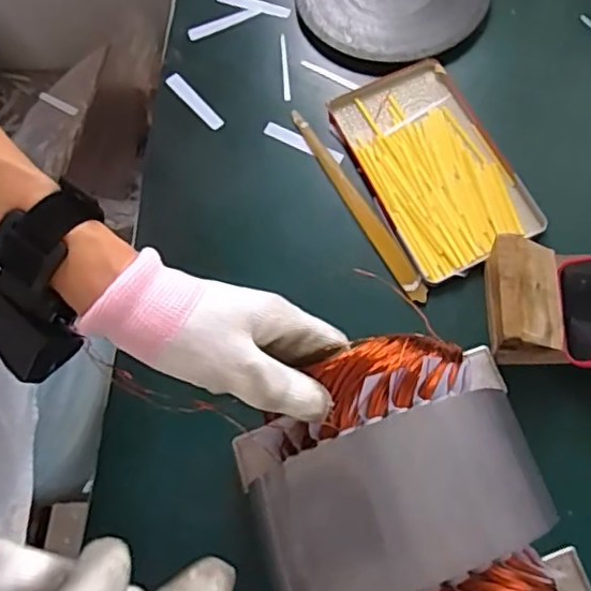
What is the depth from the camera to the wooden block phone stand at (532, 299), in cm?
48.0
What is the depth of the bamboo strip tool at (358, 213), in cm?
55.7
